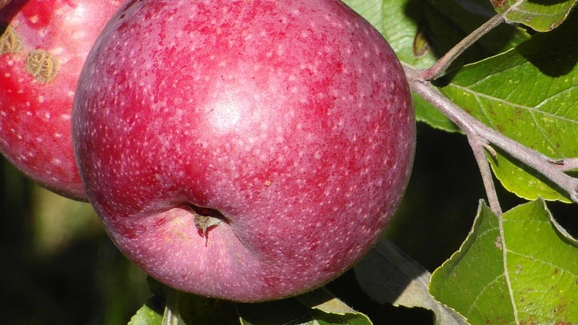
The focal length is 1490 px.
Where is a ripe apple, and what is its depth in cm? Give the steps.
Location: (244, 134)
Opposite edges: (88, 57), (394, 207)
Apparent span = √((394 - 88)² + (207 - 57)²) = 341 px
Real span ≈ 7.3 cm
Distance = focal length × real span / apparent span = 1490 × 7.3 / 341 = 31.9 cm
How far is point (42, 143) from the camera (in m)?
0.359
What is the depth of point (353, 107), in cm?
31.7
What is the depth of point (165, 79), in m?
0.315
